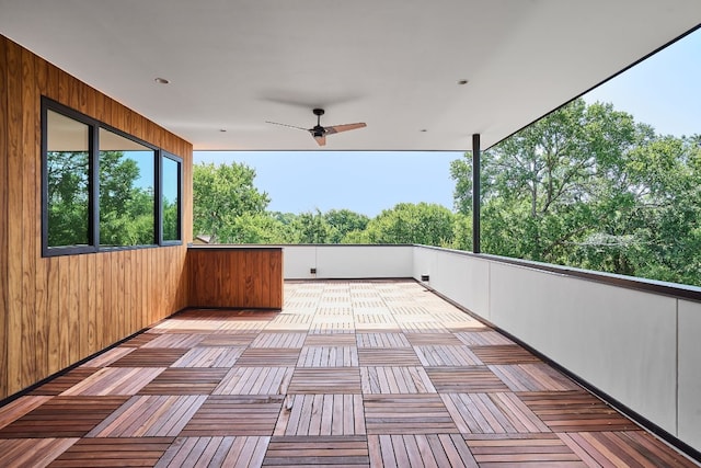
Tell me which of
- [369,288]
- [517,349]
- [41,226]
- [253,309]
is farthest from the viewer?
[369,288]

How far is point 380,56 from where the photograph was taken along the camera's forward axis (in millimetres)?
3090

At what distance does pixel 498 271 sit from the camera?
13.9 ft

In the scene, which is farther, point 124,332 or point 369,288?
point 369,288

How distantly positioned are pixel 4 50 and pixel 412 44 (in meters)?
2.80

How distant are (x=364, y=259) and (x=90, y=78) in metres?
6.54

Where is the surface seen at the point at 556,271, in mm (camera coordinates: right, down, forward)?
(1636, 295, 3121)

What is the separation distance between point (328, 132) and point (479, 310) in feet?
9.39

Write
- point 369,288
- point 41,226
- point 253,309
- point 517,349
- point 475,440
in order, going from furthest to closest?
point 369,288
point 253,309
point 517,349
point 41,226
point 475,440

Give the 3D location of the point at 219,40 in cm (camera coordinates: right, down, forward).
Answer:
(-94, -139, 282)

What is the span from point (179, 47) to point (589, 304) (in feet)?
11.3

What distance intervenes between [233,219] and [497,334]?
21785 mm

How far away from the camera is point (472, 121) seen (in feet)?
16.2

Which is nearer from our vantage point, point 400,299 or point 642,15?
point 642,15

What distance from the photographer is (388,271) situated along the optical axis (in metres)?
9.13

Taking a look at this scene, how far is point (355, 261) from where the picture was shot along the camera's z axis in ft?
29.8

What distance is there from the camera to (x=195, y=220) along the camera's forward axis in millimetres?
23281

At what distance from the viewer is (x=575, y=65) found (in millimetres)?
3209

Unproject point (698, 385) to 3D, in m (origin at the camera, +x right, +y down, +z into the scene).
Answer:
(1.64, 0.71, 1.86)

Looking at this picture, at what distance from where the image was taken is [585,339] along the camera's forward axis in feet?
8.95

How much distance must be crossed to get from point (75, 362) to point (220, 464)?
2.14 metres

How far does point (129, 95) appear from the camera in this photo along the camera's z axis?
12.8ft

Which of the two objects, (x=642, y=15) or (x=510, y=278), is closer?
(x=642, y=15)
